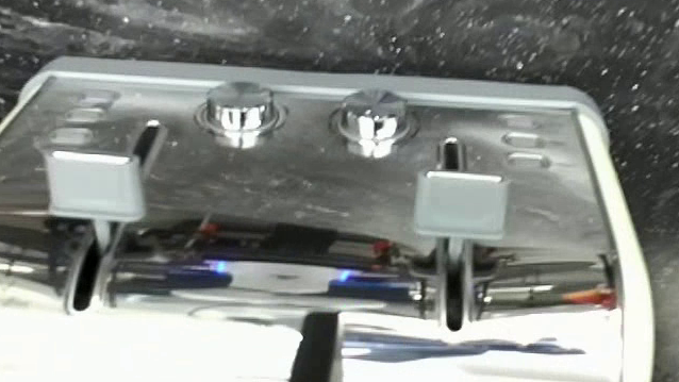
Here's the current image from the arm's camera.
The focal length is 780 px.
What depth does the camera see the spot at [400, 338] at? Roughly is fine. Somewhere near 10 in.
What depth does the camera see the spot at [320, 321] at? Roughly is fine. Somewhere near 6 in.
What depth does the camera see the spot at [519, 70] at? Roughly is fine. Somewhere near 15 in.
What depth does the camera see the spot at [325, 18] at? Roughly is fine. Somewhere near 15 in.
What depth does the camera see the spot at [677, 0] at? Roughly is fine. Somewhere near 14 in.
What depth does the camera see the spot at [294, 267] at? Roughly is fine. Somewhere near 11 in.
